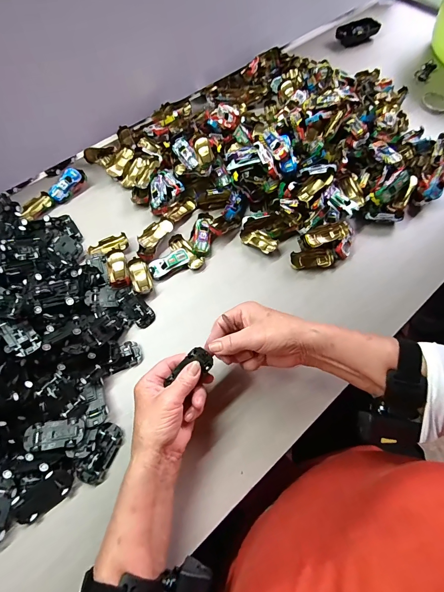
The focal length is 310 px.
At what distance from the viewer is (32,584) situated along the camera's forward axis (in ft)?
1.053

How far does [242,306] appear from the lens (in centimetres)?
36.8

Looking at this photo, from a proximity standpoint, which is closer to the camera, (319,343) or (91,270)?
(319,343)

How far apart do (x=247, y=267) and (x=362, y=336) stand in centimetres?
20.5

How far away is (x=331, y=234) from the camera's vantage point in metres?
0.481

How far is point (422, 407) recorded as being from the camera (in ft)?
1.020

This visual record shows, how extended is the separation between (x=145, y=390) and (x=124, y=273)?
0.195 metres

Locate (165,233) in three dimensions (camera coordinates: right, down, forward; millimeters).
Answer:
(-89, -98, 492)

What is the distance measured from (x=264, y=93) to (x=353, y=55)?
0.273 meters

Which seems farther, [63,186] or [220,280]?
[63,186]

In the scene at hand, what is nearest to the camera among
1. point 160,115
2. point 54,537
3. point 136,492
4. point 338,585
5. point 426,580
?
point 426,580

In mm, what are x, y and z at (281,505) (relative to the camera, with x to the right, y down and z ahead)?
(65, 226, 337)

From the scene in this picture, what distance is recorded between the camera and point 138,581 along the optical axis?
0.886 feet

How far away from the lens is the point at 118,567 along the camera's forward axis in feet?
0.889

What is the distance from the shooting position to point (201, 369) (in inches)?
13.98

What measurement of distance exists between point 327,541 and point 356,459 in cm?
14.0

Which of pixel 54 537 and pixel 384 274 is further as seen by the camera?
pixel 384 274

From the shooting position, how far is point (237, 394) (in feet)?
1.329

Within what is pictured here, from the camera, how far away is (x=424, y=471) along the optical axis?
231 millimetres

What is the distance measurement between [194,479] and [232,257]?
306 millimetres

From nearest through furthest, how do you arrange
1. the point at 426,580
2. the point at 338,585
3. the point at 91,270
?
1. the point at 426,580
2. the point at 338,585
3. the point at 91,270

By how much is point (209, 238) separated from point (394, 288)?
0.959 ft

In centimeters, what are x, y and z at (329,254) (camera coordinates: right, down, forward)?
(16.6, -6.4, 48.3)
